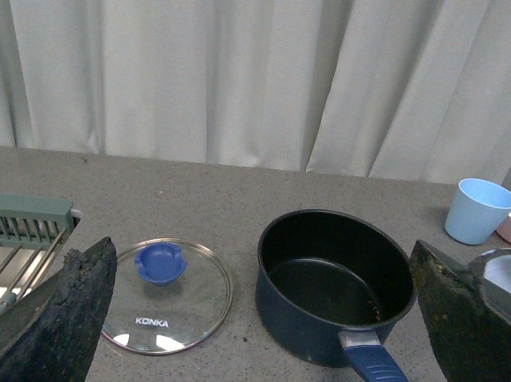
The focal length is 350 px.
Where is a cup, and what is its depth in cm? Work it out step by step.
Position in the image: (480, 206)
Edges: (469, 243), (489, 181)
Size in pixels = √((489 − 469)² + (243 − 181)²) = 65 px
Real size ≈ 10.4 cm
Distance from the camera = focal length × real size / size in pixels = 350 × 10.4 / 65 = 56.0 cm
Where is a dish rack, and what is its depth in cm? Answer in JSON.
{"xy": [4, 238], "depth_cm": 60.0}
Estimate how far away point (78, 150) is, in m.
0.714
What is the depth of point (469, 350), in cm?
7.7
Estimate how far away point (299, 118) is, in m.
0.637
